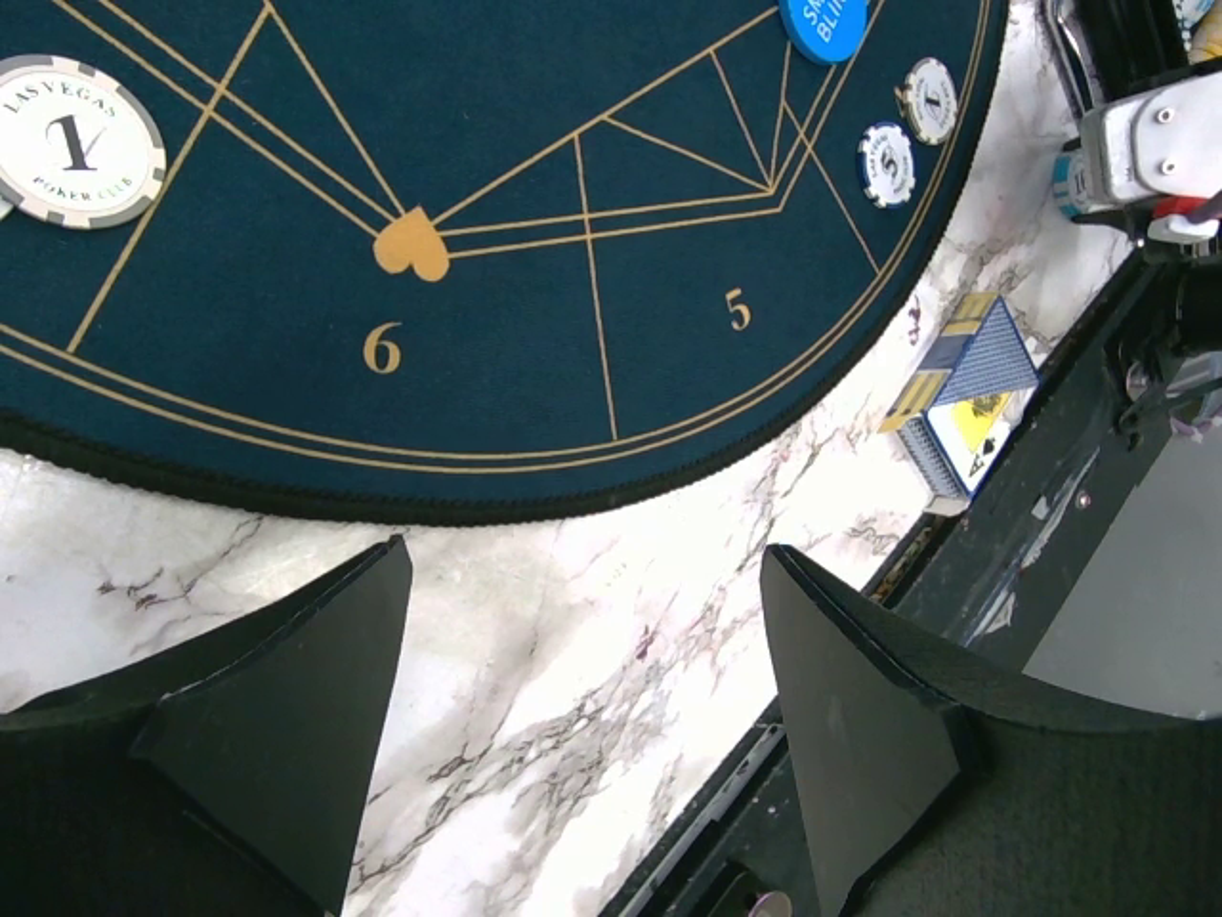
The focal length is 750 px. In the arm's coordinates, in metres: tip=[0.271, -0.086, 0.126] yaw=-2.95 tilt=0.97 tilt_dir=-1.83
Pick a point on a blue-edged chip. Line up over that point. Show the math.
Blue-edged chip: pixel (825, 29)
Going straight down, the gripper lands at: (412, 516)
Gap right in the picture ≈ 0.175 m
Gap up in the picture ≈ 0.200 m
Picture right, in the arm's axes = (cos(yaw), sin(yaw)) = (cos(-2.95), sin(-2.95)) = (-0.982, -0.190)
Picture up, in the arm's axes = (-sin(yaw), cos(yaw)) = (0.190, -0.982)
Move = gap right × picture right + gap up × picture up = 0.175 × (-0.982, -0.190) + 0.200 × (0.190, -0.982) = (-0.134, -0.230) m
Goal = tip + move = (0.271, -0.086) + (-0.134, -0.230) = (0.137, -0.316) m
Distance to move = √((-0.134)² + (-0.230)²) = 0.266 m
Lined up to begin with (within 0.02 m)? 0.266 ≥ 0.02, so no
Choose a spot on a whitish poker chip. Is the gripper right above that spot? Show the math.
Whitish poker chip: pixel (83, 151)
Going straight down, the gripper lands at: (412, 516)
Gap right in the picture ≈ -0.085 m
Gap up in the picture ≈ 0.095 m
Picture right, in the arm's axes = (cos(yaw), sin(yaw)) = (cos(-2.95), sin(-2.95)) = (-0.982, -0.190)
Picture up, in the arm's axes = (-sin(yaw), cos(yaw)) = (0.190, -0.982)
Move = gap right × picture right + gap up × picture up = -0.085 × (-0.982, -0.190) + 0.095 × (0.190, -0.982) = (0.102, -0.077) m
Goal = tip + move = (0.271, -0.086) + (0.102, -0.077) = (0.373, -0.163) m
Distance to move = √(0.102² + (-0.077)²) = 0.128 m
Lined up (within 0.02 m)? 0.128 ≥ 0.02, so no
